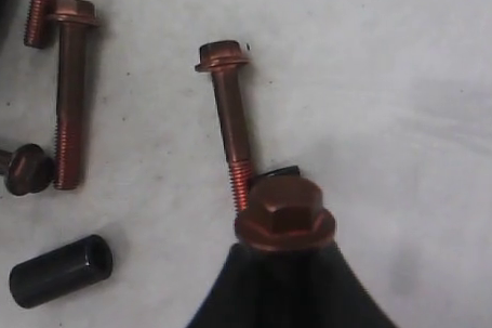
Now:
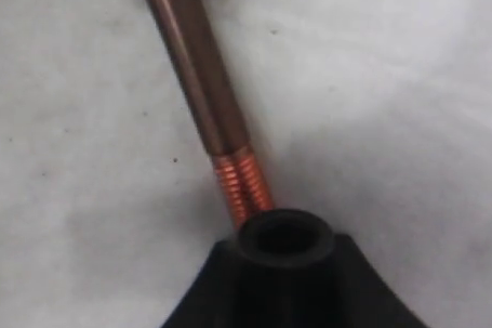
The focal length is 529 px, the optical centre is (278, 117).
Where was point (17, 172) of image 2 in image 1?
[145, 179]
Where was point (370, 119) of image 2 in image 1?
[328, 121]
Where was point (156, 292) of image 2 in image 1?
[224, 244]
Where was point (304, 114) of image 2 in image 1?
[291, 124]
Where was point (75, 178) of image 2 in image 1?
[174, 178]
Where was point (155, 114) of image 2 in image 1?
[213, 136]
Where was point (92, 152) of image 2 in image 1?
[182, 162]
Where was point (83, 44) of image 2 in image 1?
[174, 104]
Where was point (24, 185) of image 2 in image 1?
[148, 186]
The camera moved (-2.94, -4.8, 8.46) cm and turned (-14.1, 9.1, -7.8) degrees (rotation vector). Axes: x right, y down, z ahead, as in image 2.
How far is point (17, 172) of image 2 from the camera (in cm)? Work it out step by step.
Same point in image 1: (145, 179)
Lens distortion: small
Without the rotation = (145, 179) rotated by (14.1, -9.1, 7.8) degrees = (51, 22)
Disparity in y = 22 - 172 = -150 px
Pixels from centre = 22 - 117 = -95 px
Depth = (focal length * move down - pixels from centre * move ahead) / disparity = (529 * (-4.8) - (-95) * 8.46) / (-150) = (-2539.2 - (-803.7)) / (-150) = -1735.5 / (-150) = 11.6 cm
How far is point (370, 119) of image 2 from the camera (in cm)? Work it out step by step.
Same point in image 1: (328, 121)
Lens distortion: small
Without the rotation = (328, 121) rotated by (14.1, -9.1, 7.8) degrees = (252, -10)
Disparity in y = -10 - 119 = -129 px
Pixels from centre = -10 - 117 = -127 px
Depth = (focal length * move down - pixels from centre * move ahead) / disparity = (529 * (-4.8) - (-127) * 8.46) / (-129) = (-2539.2 - (-1074.42)) / (-129) = -1464.78 / (-129) = 11.4 cm
